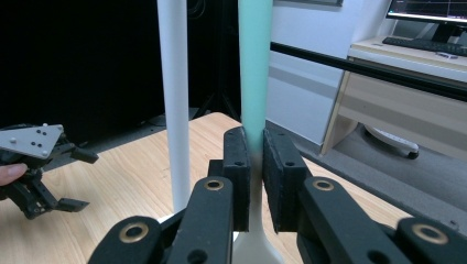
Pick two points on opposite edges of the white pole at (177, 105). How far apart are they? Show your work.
Physical span ≈ 1.7 cm
Endpoints: (165, 106), (187, 105)
Span in the image = √((187 − 165)² + (106 − 105)²) = 22 px
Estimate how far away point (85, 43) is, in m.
1.252
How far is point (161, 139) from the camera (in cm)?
63.4
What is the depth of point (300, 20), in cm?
139.8
